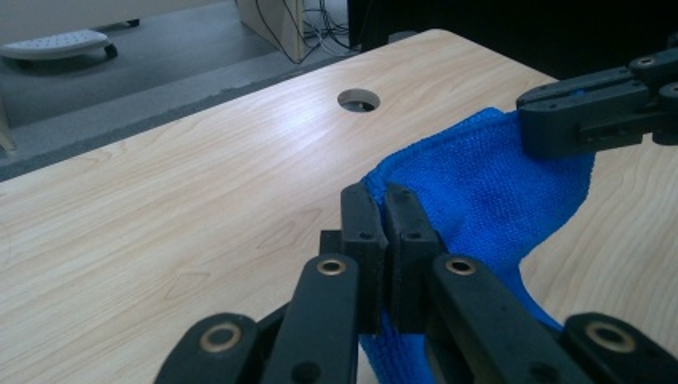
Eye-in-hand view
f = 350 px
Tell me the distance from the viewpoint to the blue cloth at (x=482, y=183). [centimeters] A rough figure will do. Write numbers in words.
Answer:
fourteen centimetres
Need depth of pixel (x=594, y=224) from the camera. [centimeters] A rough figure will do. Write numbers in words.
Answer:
twenty-nine centimetres
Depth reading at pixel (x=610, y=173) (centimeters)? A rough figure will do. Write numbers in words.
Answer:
thirty-four centimetres
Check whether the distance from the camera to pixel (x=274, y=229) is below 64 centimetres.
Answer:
yes
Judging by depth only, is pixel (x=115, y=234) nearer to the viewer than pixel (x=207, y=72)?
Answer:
yes
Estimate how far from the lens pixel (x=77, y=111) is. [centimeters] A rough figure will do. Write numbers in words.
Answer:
one hundred twenty-nine centimetres
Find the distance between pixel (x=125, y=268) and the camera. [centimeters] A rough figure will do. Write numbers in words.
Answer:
twenty-five centimetres
